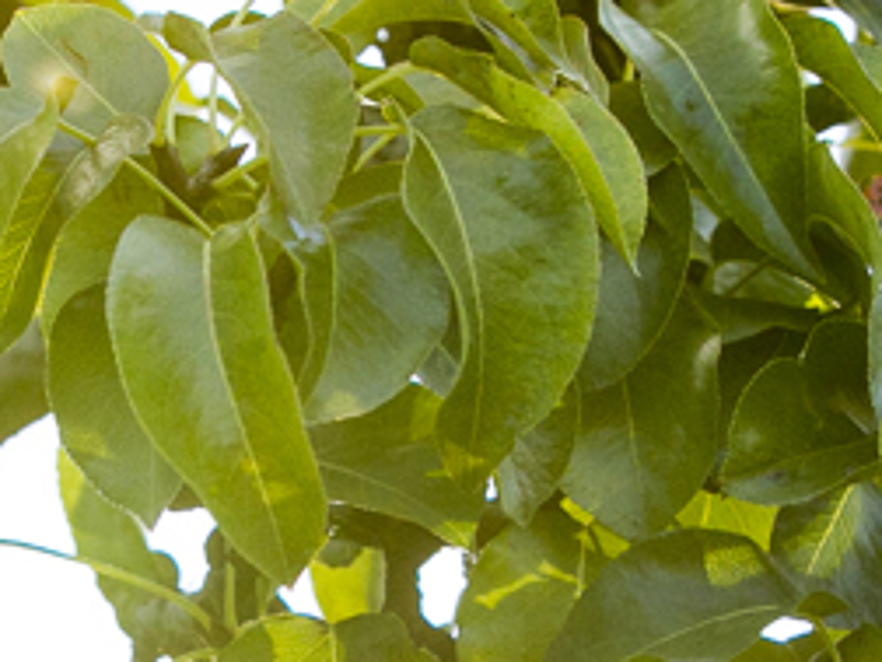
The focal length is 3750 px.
Q: How long would the green leaf at 218,387 be if I held it up to a ruler, in millimetres? Roughly is fine. Number only.
A: 63
